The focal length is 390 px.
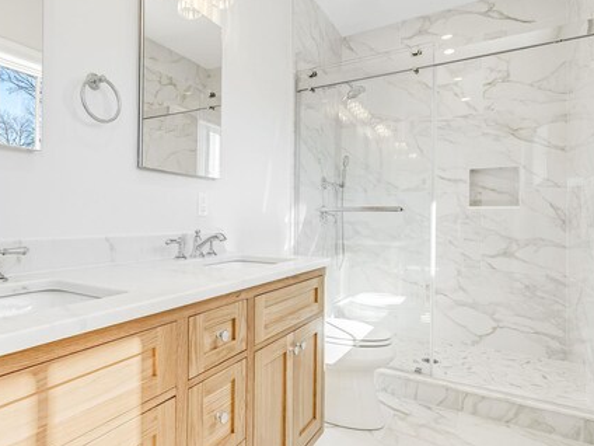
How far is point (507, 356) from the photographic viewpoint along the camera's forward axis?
9.82 feet

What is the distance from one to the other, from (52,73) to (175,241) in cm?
75

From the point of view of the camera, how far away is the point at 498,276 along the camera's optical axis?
125 inches

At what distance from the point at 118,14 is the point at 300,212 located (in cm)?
166

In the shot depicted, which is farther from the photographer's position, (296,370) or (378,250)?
(378,250)

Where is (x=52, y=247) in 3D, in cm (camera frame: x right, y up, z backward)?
(-76, -8, -114)

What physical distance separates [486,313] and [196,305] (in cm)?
280

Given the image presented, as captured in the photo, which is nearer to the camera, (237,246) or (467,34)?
(237,246)

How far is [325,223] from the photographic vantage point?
3.04 m

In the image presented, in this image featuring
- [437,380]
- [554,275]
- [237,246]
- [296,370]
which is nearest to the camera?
[296,370]

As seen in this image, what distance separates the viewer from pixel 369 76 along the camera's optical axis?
2767mm

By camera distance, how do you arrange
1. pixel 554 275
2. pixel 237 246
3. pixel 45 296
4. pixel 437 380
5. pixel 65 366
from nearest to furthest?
pixel 65 366 → pixel 45 296 → pixel 237 246 → pixel 437 380 → pixel 554 275

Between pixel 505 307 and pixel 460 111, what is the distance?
4.98ft

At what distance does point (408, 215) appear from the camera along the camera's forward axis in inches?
115

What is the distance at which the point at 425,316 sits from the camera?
286 centimetres

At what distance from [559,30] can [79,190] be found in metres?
2.58

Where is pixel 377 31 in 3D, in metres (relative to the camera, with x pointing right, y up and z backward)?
(0.68, 1.67, -3.54)

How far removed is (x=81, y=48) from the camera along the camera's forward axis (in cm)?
124

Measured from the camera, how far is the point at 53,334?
0.61 meters

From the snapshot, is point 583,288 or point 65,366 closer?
point 65,366

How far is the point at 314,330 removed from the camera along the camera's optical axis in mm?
1665

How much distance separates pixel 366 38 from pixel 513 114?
4.48 ft

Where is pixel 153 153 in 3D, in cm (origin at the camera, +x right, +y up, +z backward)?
(-58, 28, -153)
